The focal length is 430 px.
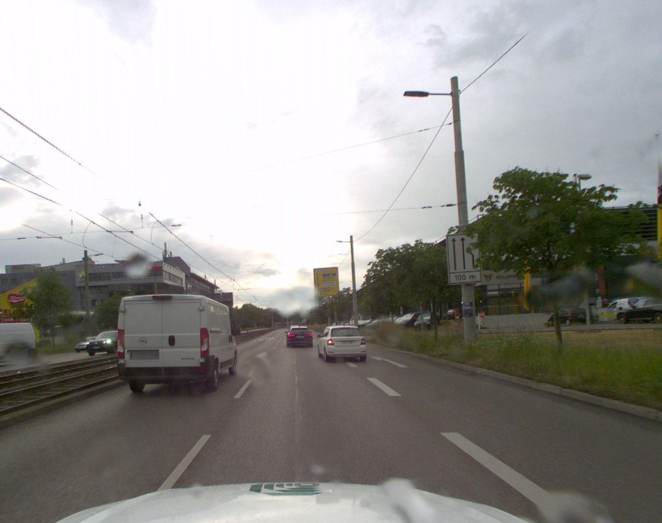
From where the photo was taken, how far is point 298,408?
7423 mm

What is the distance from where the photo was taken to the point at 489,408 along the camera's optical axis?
739cm

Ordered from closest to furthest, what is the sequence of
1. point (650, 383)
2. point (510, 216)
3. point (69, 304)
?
1. point (650, 383)
2. point (510, 216)
3. point (69, 304)

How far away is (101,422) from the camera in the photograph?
20.3 feet

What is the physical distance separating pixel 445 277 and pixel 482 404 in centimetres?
1303

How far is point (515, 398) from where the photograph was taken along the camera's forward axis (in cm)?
833

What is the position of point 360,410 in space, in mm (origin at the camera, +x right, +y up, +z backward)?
(489, -2580, -7330)

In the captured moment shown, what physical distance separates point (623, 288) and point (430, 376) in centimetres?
5654

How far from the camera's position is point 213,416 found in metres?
6.57

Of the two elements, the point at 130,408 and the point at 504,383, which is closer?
the point at 130,408

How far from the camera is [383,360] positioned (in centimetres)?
1711

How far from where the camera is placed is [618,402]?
7474 millimetres

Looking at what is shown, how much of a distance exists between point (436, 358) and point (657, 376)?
9127 mm

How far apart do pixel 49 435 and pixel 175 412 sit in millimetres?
2014

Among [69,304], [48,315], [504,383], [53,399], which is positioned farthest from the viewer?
[69,304]

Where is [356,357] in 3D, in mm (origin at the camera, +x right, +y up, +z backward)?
(876, -3614, -16128)

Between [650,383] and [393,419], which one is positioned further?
[650,383]

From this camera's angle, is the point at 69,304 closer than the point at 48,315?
No

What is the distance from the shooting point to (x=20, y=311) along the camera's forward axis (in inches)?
1592

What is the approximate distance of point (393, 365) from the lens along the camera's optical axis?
14.9 metres

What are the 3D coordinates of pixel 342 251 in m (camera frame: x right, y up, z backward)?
(1.19, 1.04, -57.24)

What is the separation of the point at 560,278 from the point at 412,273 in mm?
8721

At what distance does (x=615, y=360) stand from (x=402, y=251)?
13108mm
